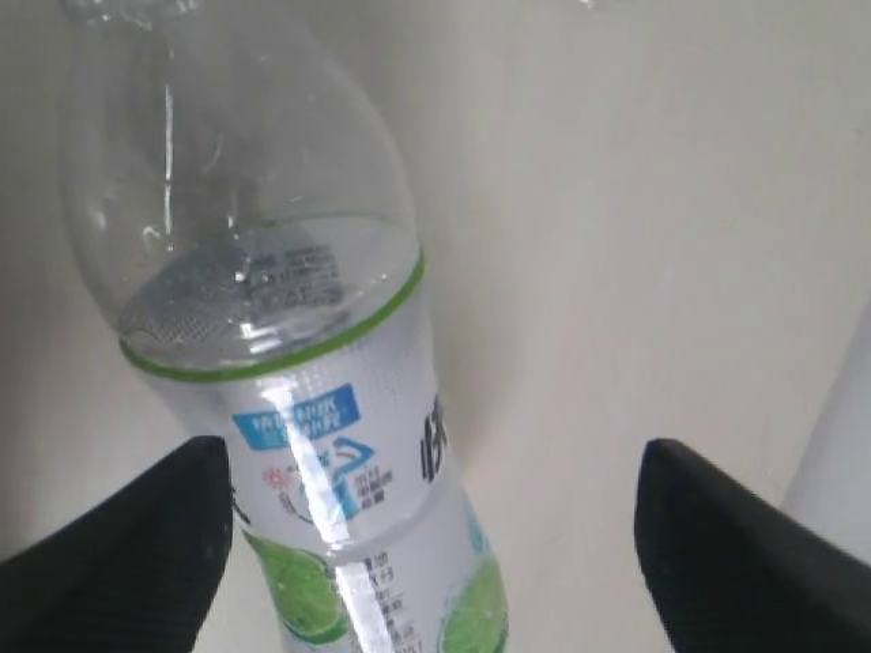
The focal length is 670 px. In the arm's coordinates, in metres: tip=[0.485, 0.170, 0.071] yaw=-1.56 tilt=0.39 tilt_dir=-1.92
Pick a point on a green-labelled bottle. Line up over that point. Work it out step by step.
Green-labelled bottle: at (327, 408)
Going straight down, the gripper lands at: (393, 402)
Error right in the picture: about -0.015 m
Error up in the picture: about 0.004 m
Picture right, in the arm's axes = (cos(yaw), sin(yaw)) = (cos(-1.56), sin(-1.56)) = (0.011, -1.000)
Picture up, in the arm's axes = (-sin(yaw), cos(yaw)) = (1.000, 0.011)
Move = error right * picture right + error up * picture up = -0.015 * (0.011, -1.000) + 0.004 * (1.000, 0.011) = (0.004, 0.015) m
Goal = tip + move = (0.485, 0.170) + (0.004, 0.015) = (0.489, 0.185) m
Length of the move = sqrt(0.004^2 + 0.015^2) = 0.016 m
Lined up to begin with (within 0.02 m)? 0.016 < 0.02, so yes
